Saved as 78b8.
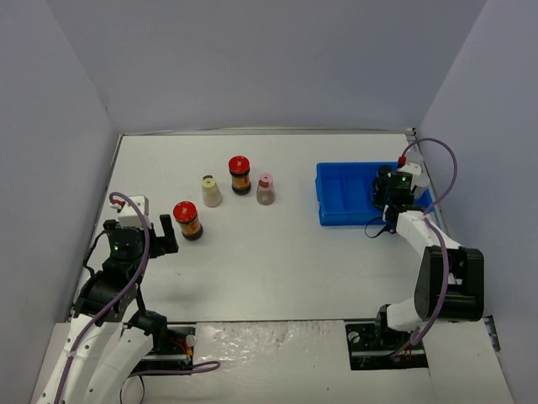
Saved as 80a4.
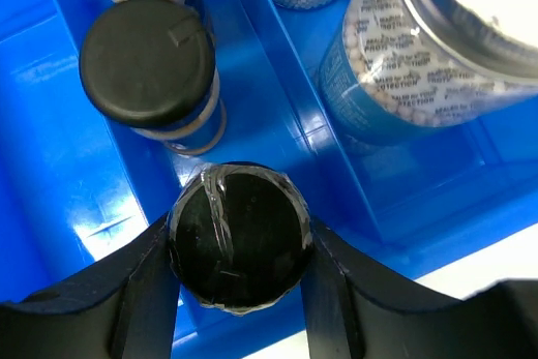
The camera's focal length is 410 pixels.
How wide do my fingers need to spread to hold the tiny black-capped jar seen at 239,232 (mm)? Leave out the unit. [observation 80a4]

40

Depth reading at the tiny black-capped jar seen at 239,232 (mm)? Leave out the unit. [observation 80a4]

110

